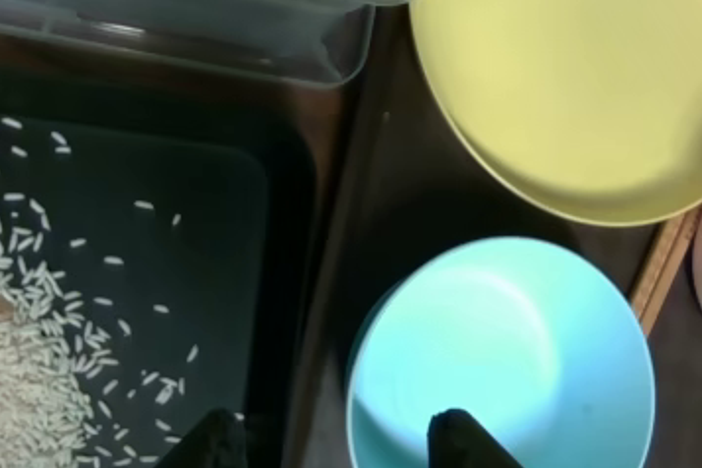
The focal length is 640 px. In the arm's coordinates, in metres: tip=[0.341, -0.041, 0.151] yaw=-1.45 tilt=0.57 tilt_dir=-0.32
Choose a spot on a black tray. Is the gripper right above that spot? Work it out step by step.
Black tray: at (213, 160)
Where the gripper would land: (223, 324)
Gap right in the picture ≈ -0.005 m
Gap up in the picture ≈ 0.063 m
Picture right, in the arm's axes = (cos(yaw), sin(yaw)) = (cos(-1.45), sin(-1.45)) = (0.121, -0.993)
Picture up, in the arm's axes = (-sin(yaw), cos(yaw)) = (0.993, 0.121)
Move = gap right · picture right + gap up · picture up = -0.005 · (0.121, -0.993) + 0.063 · (0.993, 0.121) = (0.062, 0.013) m
Target = tip + move = (0.341, -0.041) + (0.062, 0.013) = (0.403, -0.028) m
Distance to move = √(0.062² + 0.013²) = 0.063 m
Lined up (within 0.02 m)? 0.063 ≥ 0.02, so no
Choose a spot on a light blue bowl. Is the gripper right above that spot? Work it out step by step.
Light blue bowl: at (506, 337)
Where the gripper would land: (223, 324)
Gap right in the picture ≈ 0.120 m
Gap up in the picture ≈ -0.008 m
Picture right, in the arm's axes = (cos(yaw), sin(yaw)) = (cos(-1.45), sin(-1.45)) = (0.121, -0.993)
Picture up, in the arm's axes = (-sin(yaw), cos(yaw)) = (0.993, 0.121)
Move = gap right · picture right + gap up · picture up = 0.120 · (0.121, -0.993) + (-0.008) · (0.993, 0.121) = (0.007, -0.120) m
Target = tip + move = (0.341, -0.041) + (0.007, -0.120) = (0.348, -0.161) m
Distance to move = √(0.007² + (-0.120)²) = 0.120 m
Lined up (within 0.02 m)? 0.120 ≥ 0.02, so no
